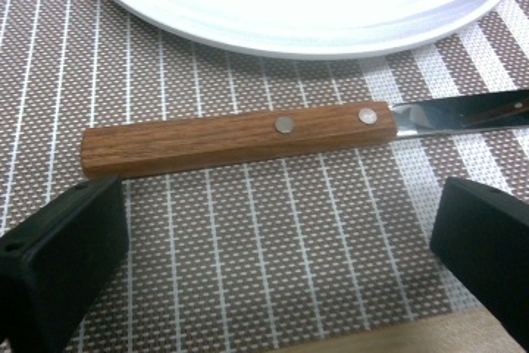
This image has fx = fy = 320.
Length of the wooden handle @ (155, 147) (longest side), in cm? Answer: Approximately 10cm.
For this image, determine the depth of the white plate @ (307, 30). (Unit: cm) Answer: It's about 12cm away.
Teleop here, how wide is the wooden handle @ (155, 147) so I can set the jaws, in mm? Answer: About 15mm, judging by the image.
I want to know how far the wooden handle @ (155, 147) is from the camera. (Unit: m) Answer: Approximately 0.10m.
